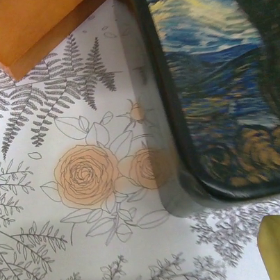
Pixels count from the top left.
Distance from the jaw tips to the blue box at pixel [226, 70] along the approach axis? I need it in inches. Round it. 1in.
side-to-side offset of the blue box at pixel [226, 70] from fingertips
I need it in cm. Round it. Right 4cm.
